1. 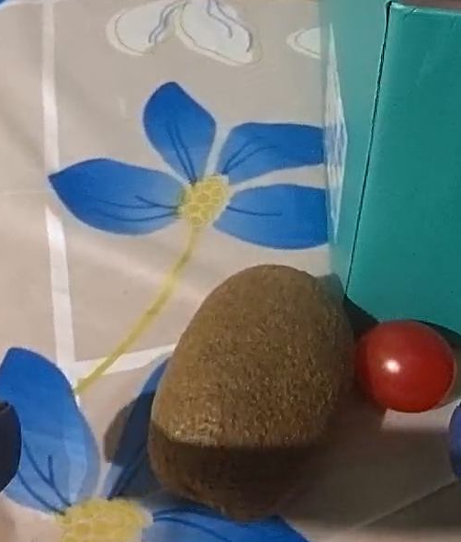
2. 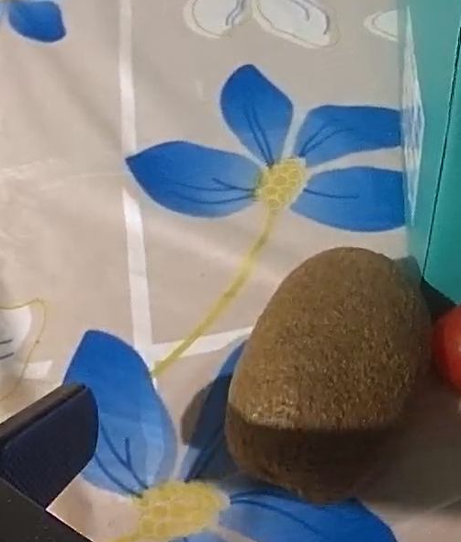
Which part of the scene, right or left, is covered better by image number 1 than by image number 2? Right
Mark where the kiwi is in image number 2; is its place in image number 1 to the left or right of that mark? Left
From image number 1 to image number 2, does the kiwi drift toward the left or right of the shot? Right
